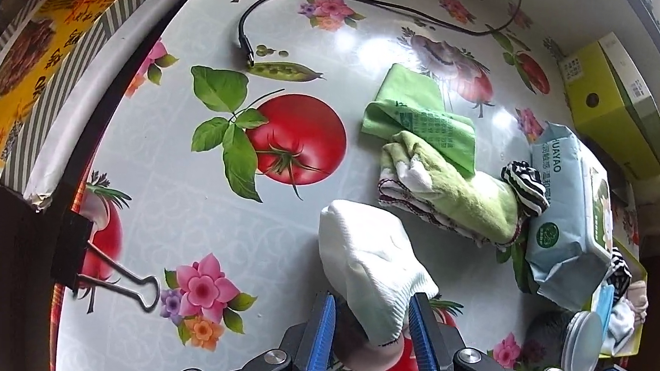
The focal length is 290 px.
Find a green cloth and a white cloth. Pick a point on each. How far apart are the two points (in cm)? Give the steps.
Green cloth: pixel (400, 104), depth: about 19.0 cm
White cloth: pixel (369, 261), depth: about 13.5 cm
Offset in the image plane: about 10.5 cm
Depth offset = 19.0 - 13.5 = 5.5 cm
Total distance = sqrt(offset in the image plane^2 + depth offset^2) = sqrt(10.5^2 + 5.5^2) = 11.9 cm
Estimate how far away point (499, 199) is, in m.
0.19
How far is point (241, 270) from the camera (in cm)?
16.0
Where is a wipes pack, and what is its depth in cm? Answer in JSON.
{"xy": [568, 253], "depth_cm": 20.4}
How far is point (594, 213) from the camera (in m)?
0.20
